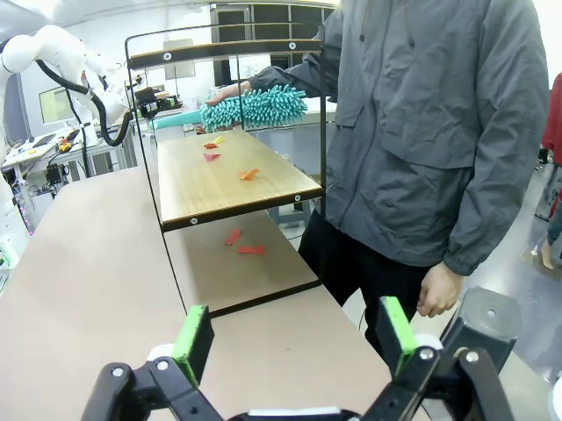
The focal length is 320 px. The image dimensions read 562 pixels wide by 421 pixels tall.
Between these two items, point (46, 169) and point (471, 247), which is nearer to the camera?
point (471, 247)

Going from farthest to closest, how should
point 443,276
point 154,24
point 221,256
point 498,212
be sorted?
point 154,24 > point 221,256 > point 443,276 > point 498,212

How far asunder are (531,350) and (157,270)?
5.119 ft

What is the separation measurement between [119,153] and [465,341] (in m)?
2.46

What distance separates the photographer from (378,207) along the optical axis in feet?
1.71

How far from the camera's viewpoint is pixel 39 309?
419 mm

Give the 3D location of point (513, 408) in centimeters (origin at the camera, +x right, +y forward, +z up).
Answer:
(90.9, 82.9, -74.8)

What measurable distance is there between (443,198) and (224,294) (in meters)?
0.37

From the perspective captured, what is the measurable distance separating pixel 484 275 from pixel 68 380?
1.92m

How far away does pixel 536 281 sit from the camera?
55.53 inches

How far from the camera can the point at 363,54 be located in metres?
0.48

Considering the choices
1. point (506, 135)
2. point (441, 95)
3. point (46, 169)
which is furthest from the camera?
point (46, 169)

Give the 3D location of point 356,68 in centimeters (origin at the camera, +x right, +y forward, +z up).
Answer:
(13.3, 50.4, 26.3)

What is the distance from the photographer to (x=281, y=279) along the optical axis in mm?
496

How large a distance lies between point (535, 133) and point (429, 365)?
0.38 meters

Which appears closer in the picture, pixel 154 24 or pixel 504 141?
pixel 504 141

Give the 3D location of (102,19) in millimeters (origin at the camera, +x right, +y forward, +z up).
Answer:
(-3404, 4451, 3766)

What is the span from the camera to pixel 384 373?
329 millimetres

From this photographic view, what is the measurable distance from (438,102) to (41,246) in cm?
85.2

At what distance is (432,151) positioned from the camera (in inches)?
16.73

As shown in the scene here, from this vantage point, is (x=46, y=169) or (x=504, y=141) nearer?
(x=504, y=141)

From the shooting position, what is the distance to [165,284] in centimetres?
49.0

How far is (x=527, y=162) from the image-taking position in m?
0.32
